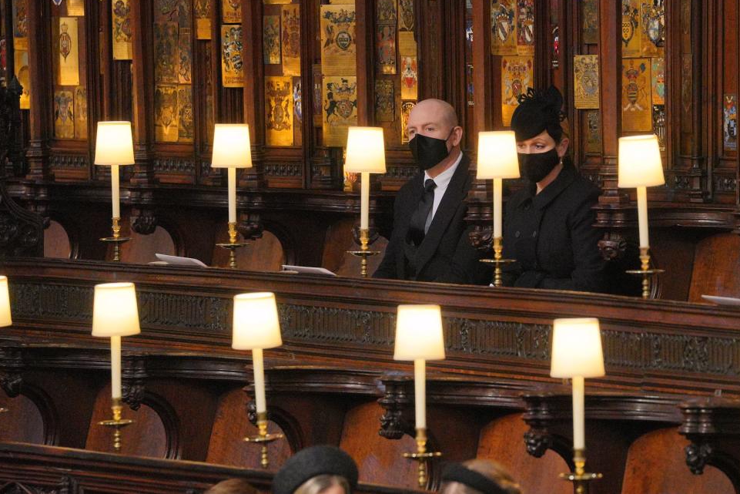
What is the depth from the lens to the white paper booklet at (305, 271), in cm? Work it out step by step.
Edge pixels: (281, 268), (334, 272)
Physical size across the view ≈ 24.2 cm
Apparent size = √((334 − 281)² + (272 − 268)²) = 53 px
Focal length ≈ 3430 px
Distance from the camera = focal length × physical size ÷ apparent size = 3430 × 24.2 ÷ 53 = 1566.2 cm
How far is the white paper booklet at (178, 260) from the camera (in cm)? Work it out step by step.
Edge pixels: (155, 257), (207, 265)
Physical size across the view ≈ 25.4 cm
Apparent size = √((207 − 155)² + (265 − 257)²) = 53 px
Distance from the camera = focal length × physical size ÷ apparent size = 3430 × 25.4 ÷ 53 = 1643.8 cm
